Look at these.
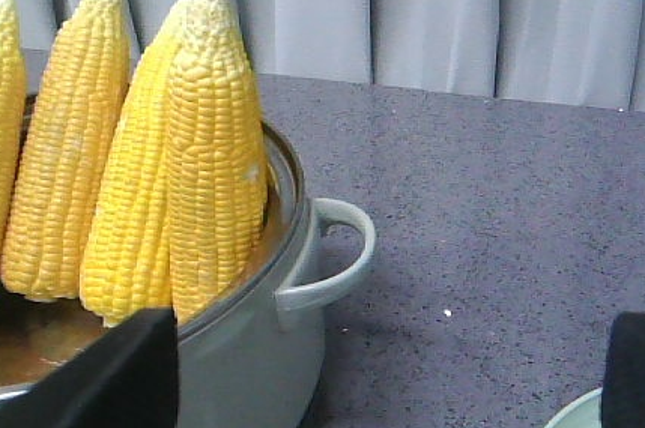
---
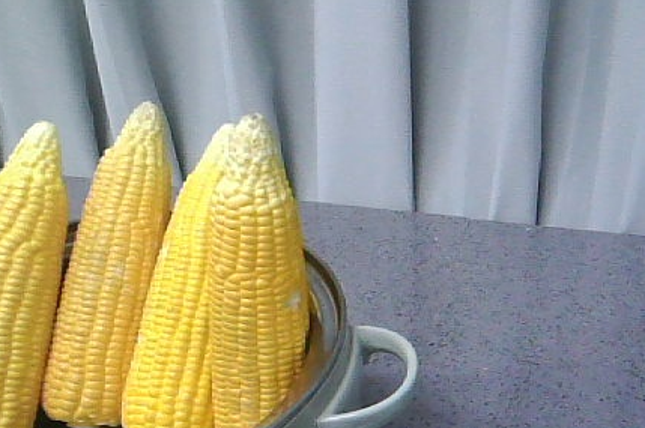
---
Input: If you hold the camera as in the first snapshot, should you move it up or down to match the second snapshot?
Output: Up.
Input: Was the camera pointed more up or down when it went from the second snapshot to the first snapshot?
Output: Down.
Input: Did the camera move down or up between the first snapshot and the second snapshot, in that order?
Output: Up.
